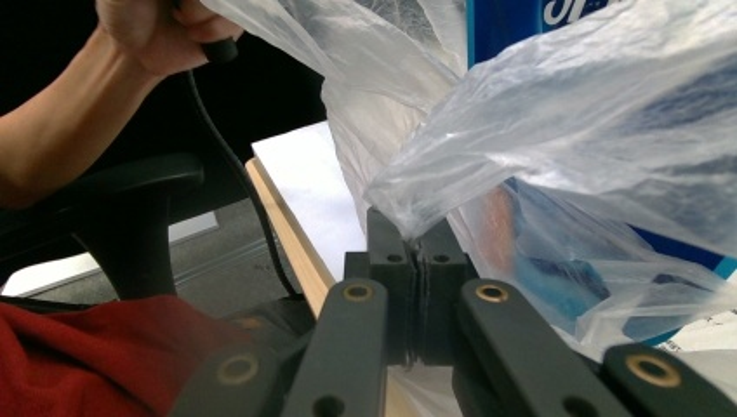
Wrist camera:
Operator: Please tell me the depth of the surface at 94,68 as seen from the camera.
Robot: 28.9 centimeters.
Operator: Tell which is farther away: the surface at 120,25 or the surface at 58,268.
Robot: The surface at 58,268.
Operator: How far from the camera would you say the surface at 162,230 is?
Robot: 48.2 centimeters.
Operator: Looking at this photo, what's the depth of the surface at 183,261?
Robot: 151.7 centimeters.
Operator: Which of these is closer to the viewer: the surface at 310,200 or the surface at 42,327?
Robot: The surface at 42,327.
